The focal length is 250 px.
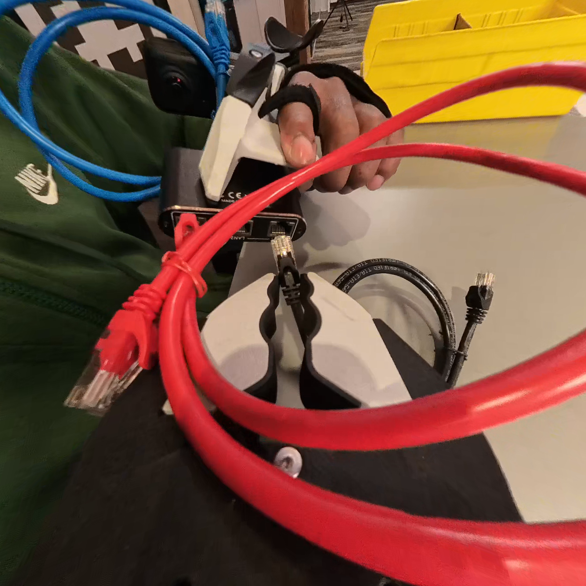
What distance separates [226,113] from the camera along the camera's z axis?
0.122 meters

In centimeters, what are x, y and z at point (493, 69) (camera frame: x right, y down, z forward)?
(25.4, -28.4, 31.3)

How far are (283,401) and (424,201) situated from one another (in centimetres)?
26.9

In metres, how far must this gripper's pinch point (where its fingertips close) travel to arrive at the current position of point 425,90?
0.384

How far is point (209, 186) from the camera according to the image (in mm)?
116

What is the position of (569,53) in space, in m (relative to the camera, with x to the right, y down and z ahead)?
(0.328, -0.283, 0.291)

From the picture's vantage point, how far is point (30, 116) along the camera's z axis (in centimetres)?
16.0

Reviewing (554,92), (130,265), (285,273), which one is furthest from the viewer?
(554,92)

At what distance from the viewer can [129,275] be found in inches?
8.17

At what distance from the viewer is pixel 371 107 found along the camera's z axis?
6.58 inches

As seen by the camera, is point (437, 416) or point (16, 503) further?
point (16, 503)

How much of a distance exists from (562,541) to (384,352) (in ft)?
0.162

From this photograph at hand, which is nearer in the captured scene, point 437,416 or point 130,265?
point 437,416

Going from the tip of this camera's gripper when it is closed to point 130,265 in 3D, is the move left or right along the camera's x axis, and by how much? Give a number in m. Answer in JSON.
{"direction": "left", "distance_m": 0.143}

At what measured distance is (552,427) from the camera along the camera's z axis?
0.158 metres

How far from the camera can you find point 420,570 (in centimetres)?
3.8

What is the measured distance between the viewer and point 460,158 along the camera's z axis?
0.331ft

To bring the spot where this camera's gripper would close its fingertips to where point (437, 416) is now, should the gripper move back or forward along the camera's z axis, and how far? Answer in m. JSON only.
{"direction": "back", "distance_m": 0.101}

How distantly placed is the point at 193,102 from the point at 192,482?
0.841 feet

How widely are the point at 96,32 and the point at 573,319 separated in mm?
689

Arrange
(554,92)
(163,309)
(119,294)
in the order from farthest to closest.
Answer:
(554,92) > (119,294) > (163,309)

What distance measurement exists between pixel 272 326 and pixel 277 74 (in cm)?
17.6

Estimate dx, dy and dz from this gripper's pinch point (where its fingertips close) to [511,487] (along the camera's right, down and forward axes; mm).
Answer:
(130, 123, 1)

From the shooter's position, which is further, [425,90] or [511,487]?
[425,90]

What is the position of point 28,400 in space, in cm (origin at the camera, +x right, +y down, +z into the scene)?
(-15.5, 6.3, 14.4)

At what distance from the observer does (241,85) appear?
13.0 cm

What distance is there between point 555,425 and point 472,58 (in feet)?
1.340
